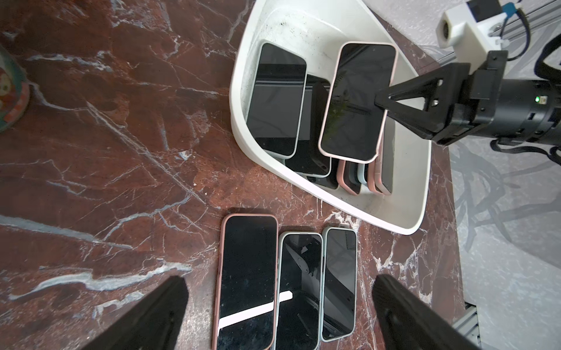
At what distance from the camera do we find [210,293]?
0.720 ft

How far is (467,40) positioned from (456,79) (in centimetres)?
5.7

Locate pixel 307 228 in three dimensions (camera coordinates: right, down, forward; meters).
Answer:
(0.043, 0.078, 0.299)

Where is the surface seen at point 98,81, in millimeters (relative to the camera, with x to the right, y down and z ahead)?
(-173, -83, 187)

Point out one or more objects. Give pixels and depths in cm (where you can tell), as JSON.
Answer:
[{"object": "pink-cased phone", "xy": [355, 99], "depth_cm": 25.1}, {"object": "storage box", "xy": [334, 197]}]

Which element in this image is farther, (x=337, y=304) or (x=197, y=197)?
(x=337, y=304)

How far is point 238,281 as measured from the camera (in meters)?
0.227

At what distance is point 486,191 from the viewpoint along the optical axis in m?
0.583

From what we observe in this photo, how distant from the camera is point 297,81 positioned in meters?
0.279

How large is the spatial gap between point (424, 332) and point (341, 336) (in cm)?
30.5

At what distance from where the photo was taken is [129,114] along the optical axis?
19.7 centimetres

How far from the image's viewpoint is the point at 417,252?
1.483ft

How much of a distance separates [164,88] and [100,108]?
0.060 metres

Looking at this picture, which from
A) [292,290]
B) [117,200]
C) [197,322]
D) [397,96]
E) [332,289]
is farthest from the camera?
[332,289]

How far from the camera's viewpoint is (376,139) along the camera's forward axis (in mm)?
243

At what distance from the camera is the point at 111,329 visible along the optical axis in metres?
0.063

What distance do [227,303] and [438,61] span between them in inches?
34.63

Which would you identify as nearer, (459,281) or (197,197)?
(197,197)
